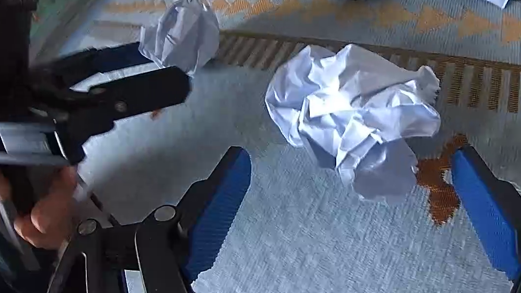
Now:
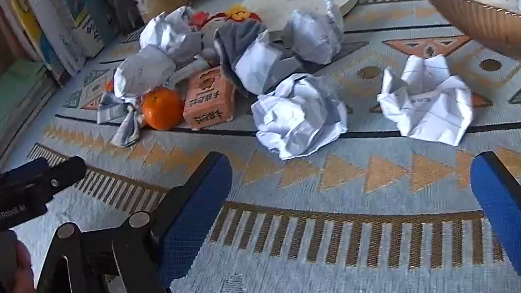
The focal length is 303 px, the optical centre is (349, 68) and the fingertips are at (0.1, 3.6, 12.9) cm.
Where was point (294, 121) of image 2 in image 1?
out of view
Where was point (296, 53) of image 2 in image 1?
out of view
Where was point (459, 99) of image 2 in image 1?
out of view
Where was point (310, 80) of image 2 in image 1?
out of view
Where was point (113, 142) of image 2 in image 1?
[176, 0]
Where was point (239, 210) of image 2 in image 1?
[294, 43]
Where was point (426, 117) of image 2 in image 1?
out of view
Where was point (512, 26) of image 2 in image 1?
out of view
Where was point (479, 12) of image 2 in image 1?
out of view
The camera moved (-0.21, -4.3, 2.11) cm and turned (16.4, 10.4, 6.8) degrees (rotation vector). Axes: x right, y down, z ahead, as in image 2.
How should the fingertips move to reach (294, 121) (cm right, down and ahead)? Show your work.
In image 1: out of view, so can't triangulate
Depth ≈ 16.6 cm
Right of the camera = (x - centre x) · depth / focal length = (294 - 349) · 16.6 / 303 = -3.0 cm
Down from the camera = (y - centre y) · depth / focal length = (121 - 68) · 16.6 / 303 = 2.9 cm
Offset = (right, down, depth) - fingertips = (-3.0, 2.9, 16.6) - (0.1, 3.6, 12.9) = (-3.1, -0.7, 3.7) cm
If I closed now, would that point be between the fingertips? no
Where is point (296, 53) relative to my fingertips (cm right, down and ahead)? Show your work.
In image 1: out of view, so can't triangulate
Depth ≈ 25.2 cm
Right of the camera = (x - centre x) · depth / focal length = (296 - 349) · 25.2 / 303 = -4.4 cm
Down from the camera = (y - centre y) · depth / focal length = (53 - 68) · 25.2 / 303 = -1.2 cm
Offset = (right, down, depth) - fingertips = (-4.4, -1.2, 25.2) - (0.1, 3.6, 12.9) = (-4.5, -4.8, 12.3) cm
If I closed now, would that point be between the fingertips? no
